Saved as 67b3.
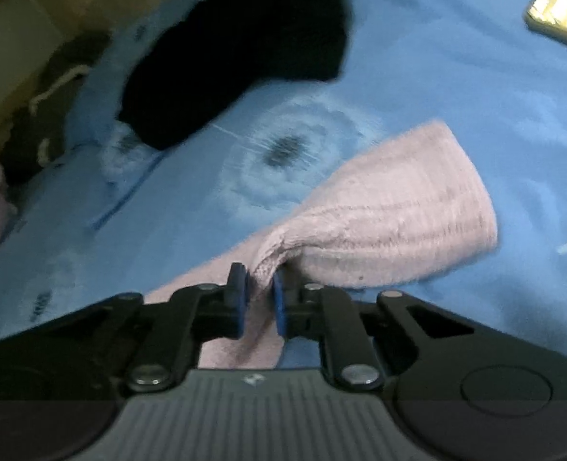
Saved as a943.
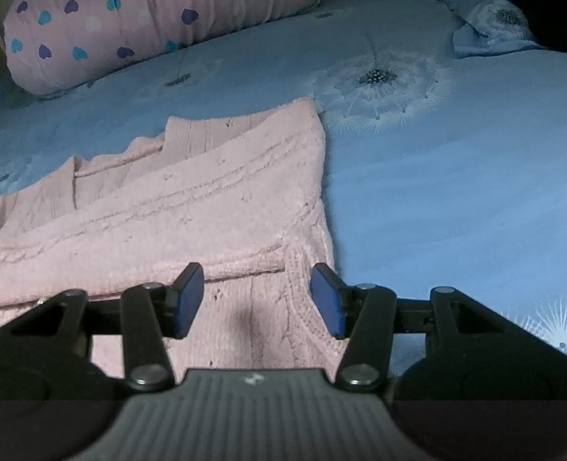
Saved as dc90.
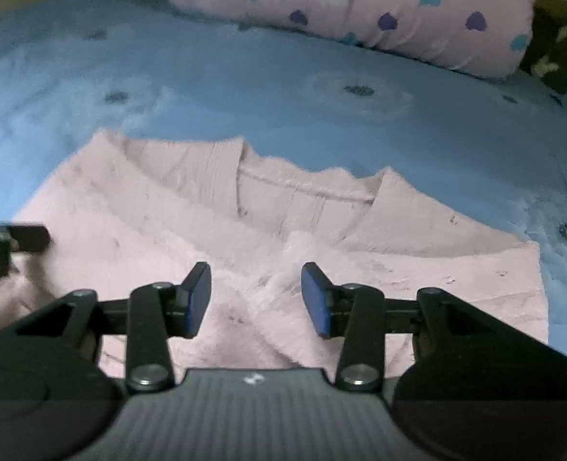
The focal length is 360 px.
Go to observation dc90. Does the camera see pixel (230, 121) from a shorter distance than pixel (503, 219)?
no
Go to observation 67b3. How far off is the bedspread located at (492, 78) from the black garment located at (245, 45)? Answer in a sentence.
That's roughly 0.271 m.
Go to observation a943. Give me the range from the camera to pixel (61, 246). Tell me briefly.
Maybe 0.276 m.
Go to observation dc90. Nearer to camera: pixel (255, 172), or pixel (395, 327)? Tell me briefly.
pixel (395, 327)
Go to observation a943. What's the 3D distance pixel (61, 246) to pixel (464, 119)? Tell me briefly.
~0.373 m
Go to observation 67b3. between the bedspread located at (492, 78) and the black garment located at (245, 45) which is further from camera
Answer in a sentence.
The more distant is the black garment.
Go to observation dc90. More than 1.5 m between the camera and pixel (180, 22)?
no
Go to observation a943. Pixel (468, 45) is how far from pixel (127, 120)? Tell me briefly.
Just about 0.494 m.
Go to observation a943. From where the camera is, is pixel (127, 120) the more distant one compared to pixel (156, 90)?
no
